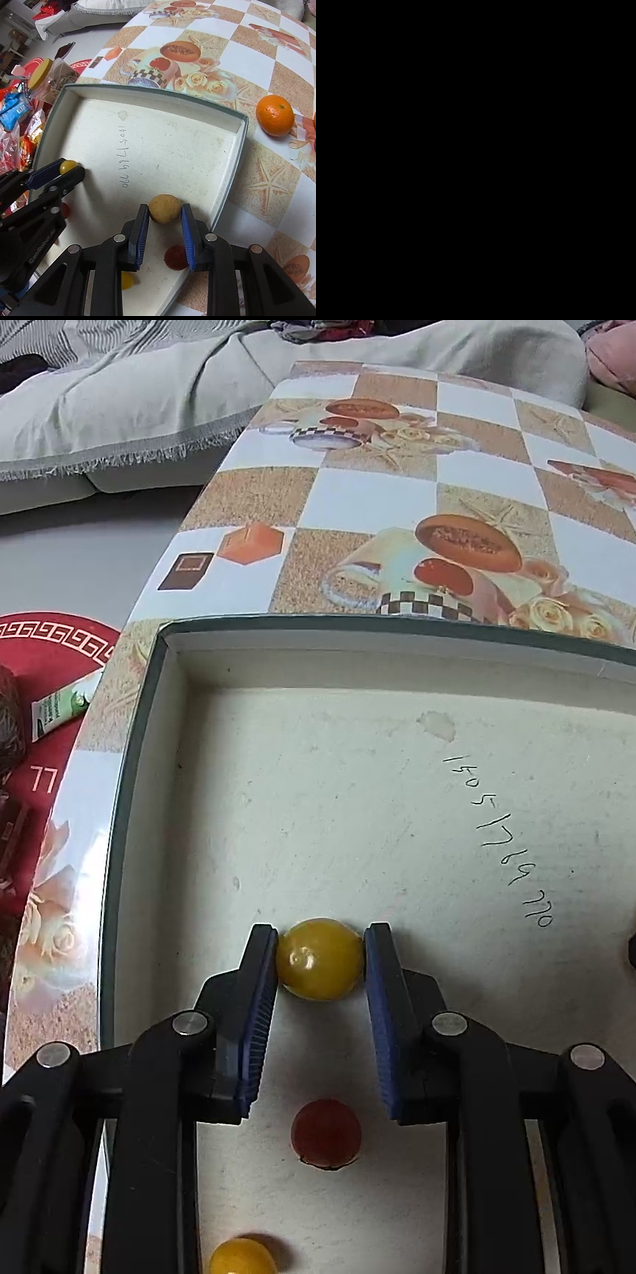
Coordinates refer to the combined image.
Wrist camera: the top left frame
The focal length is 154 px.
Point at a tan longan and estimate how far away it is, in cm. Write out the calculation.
Position in the image: (165, 208)
Edge pixels: (148, 209), (181, 209)
Size in pixels = 181 - 148 = 33 px
Real size: about 2.5 cm
Distance = focal length * real size / size in pixels = 154 * 2.5 / 33 = 11.7 cm
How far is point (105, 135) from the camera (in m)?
0.15
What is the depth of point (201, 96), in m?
0.14
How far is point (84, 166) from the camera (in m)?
0.16
